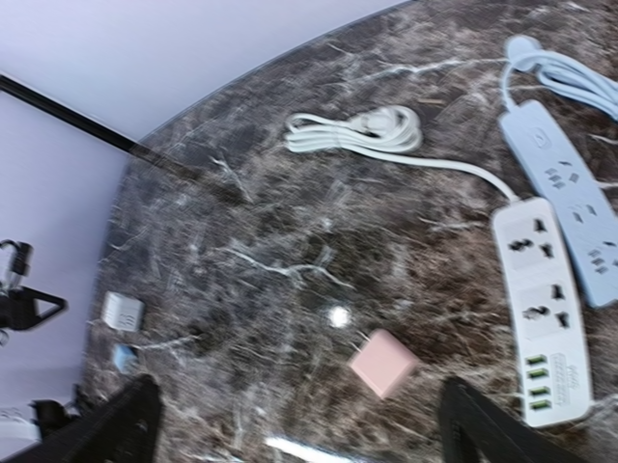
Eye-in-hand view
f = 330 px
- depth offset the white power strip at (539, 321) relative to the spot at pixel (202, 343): -24.1 centimeters.
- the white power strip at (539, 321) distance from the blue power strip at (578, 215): 8.1 centimeters.
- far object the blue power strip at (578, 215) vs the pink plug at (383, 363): The pink plug.
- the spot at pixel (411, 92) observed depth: 33.2 centimeters.
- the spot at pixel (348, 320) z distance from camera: 29.9 centimeters.
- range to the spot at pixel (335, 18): 45.1 centimeters.
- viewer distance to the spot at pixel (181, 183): 58.8 centimeters.
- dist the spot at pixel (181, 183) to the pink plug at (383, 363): 49.2 centimeters.
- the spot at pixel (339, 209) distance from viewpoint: 34.6 centimeters.
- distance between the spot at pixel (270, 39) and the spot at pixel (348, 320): 48.0 centimeters.
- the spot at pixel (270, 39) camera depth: 51.0 centimeters.
